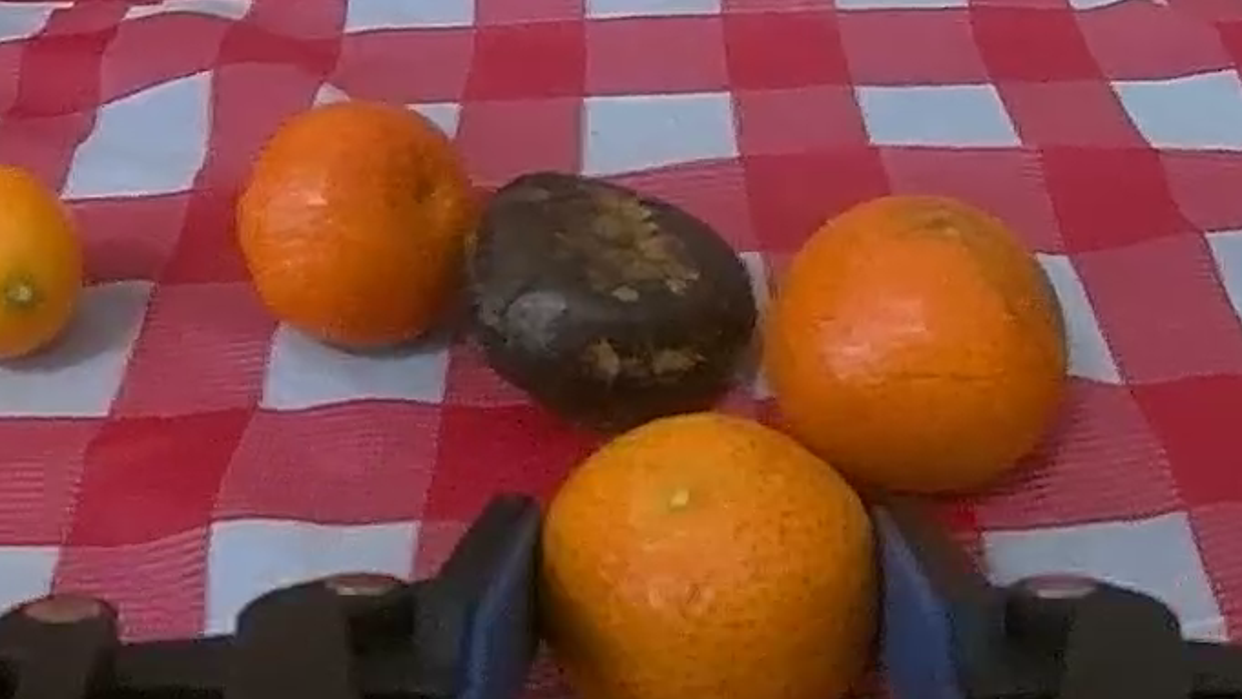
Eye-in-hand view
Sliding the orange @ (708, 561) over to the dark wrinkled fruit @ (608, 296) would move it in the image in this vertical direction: up.
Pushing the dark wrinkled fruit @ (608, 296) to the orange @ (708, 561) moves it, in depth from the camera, closer
